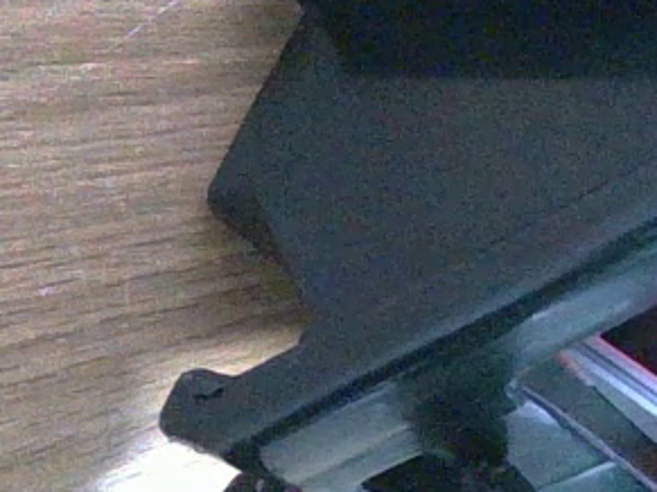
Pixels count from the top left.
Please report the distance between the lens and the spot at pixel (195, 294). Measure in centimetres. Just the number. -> 10.7
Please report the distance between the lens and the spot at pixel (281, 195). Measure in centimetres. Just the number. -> 9.4
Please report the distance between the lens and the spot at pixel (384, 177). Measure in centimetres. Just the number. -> 8.4
